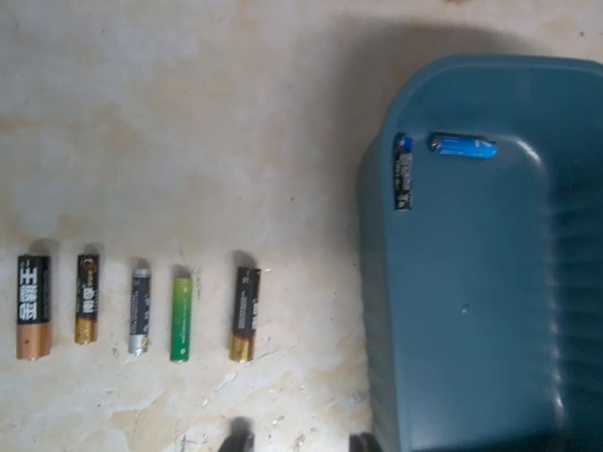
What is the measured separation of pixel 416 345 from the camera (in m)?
0.22

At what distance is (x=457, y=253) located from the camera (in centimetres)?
23.0

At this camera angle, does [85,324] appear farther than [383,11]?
No

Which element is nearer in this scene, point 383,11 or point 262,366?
point 262,366

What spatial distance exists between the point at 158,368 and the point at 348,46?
8.38 inches

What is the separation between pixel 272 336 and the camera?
0.21 m

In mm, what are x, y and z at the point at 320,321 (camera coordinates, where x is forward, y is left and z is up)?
(213, -11, -55)

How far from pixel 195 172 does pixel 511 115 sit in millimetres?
193

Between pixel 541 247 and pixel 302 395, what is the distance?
7.38 inches

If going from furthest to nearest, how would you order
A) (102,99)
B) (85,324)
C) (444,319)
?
(444,319), (102,99), (85,324)

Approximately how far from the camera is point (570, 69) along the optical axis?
180mm

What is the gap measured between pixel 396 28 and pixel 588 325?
219 millimetres

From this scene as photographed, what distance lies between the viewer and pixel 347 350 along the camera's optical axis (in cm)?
21.4

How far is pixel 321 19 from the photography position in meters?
0.23

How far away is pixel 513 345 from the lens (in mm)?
232

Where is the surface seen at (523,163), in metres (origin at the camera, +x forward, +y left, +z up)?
(0.246, -0.153, 0.040)

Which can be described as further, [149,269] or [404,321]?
[404,321]

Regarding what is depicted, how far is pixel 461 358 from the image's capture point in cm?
22.4

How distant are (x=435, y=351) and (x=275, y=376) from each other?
0.10m

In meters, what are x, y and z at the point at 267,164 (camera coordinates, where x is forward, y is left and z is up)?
(0.215, 0.020, 0.034)

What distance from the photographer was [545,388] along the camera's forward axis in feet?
0.77

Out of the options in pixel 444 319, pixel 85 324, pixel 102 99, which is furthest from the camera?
pixel 444 319
